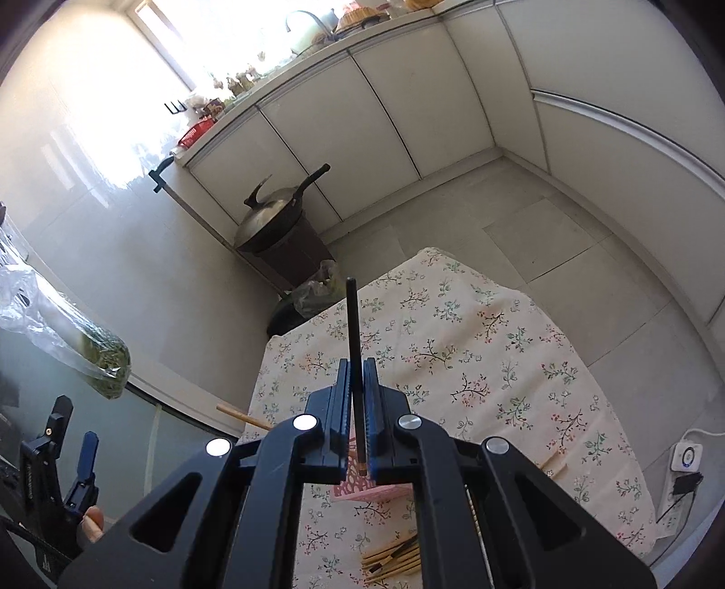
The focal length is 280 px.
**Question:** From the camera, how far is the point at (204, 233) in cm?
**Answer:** 92.4

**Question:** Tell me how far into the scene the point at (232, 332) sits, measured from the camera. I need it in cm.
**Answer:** 86.2

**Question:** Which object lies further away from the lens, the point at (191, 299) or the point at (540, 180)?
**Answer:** point at (540, 180)

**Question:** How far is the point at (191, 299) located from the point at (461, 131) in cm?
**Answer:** 121.4

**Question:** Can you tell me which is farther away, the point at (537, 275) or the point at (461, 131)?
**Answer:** point at (461, 131)

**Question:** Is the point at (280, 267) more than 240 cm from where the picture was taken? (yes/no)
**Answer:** no

